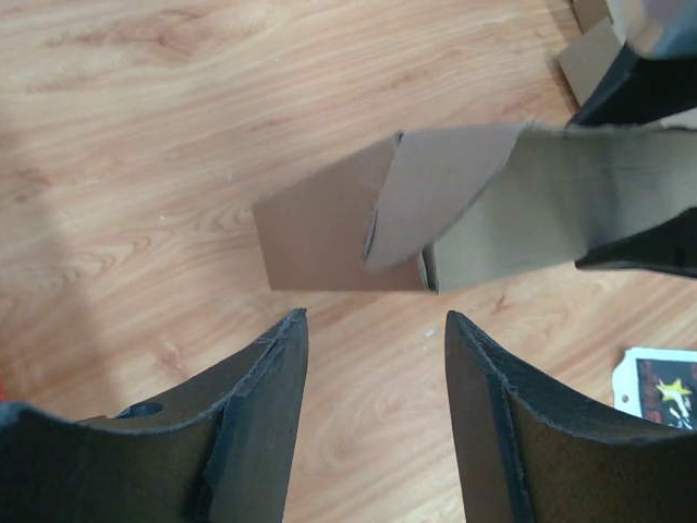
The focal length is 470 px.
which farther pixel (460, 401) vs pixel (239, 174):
pixel (239, 174)
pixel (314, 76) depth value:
448 mm
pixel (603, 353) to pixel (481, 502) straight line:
407 mm
